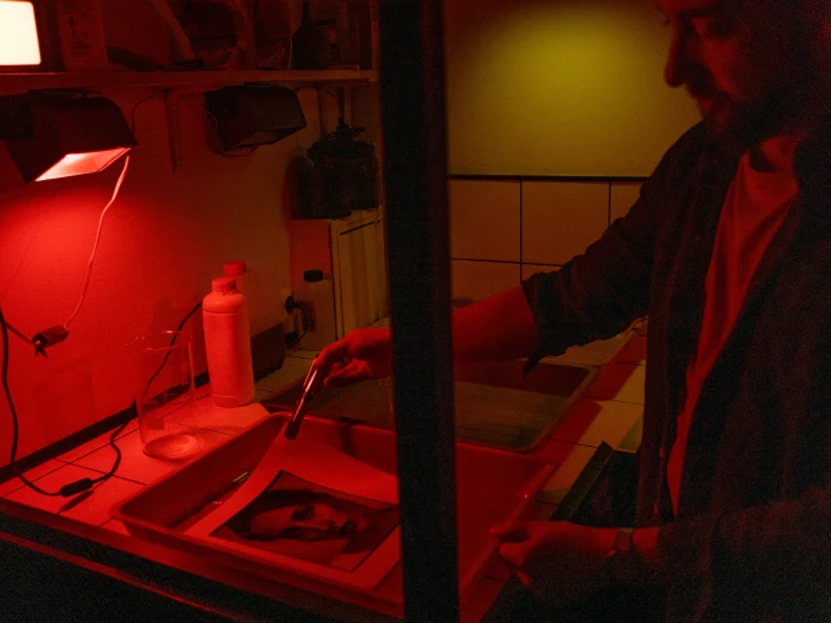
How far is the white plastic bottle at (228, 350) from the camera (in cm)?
157.2
